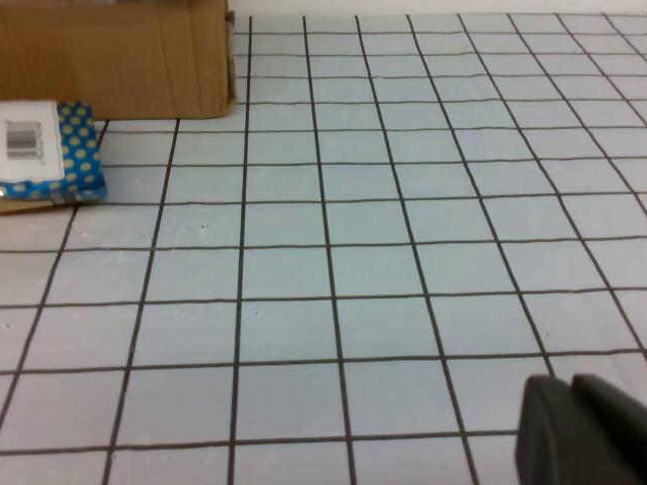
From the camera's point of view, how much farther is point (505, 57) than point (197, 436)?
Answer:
~27.0 centimeters
